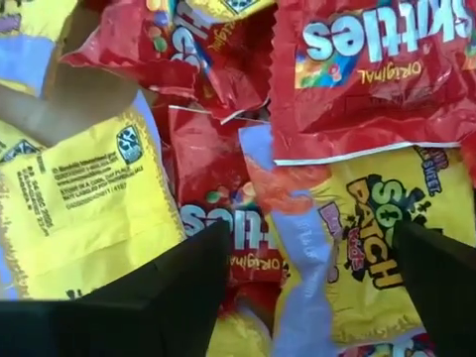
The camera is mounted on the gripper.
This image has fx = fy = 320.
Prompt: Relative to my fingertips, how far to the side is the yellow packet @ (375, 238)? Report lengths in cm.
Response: right by 1.8

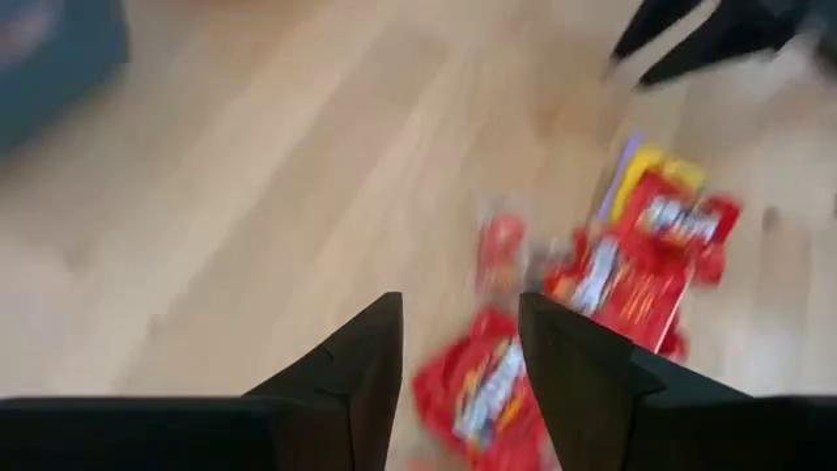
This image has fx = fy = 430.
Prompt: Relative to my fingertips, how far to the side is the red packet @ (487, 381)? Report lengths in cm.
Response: right by 2.2

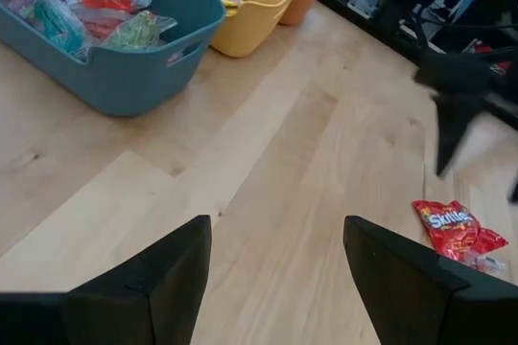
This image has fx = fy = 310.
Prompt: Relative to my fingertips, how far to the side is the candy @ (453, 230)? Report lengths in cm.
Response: right by 20.2

